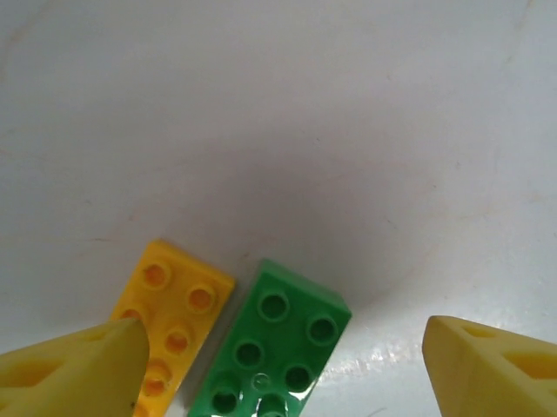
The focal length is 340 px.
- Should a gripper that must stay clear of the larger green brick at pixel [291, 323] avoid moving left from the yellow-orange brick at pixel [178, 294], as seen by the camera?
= no
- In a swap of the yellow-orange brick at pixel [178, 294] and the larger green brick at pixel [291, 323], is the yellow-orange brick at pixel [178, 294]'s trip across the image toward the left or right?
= right
